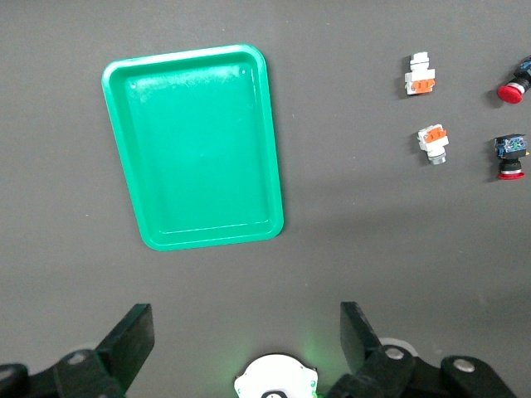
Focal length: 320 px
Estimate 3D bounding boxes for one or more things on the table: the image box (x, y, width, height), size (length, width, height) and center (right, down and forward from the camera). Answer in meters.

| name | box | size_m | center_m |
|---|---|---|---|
| white and orange connector | [405, 52, 31, 43] | [0.061, 0.040, 0.028] | [0.249, -0.204, 0.520] |
| white and orange connector | [418, 124, 31, 41] | [0.069, 0.043, 0.027] | [0.289, -0.093, 0.555] |
| green plastic tray | [102, 45, 182, 206] | [0.327, 0.261, 0.030] | [-0.114, -0.076, 0.559] |

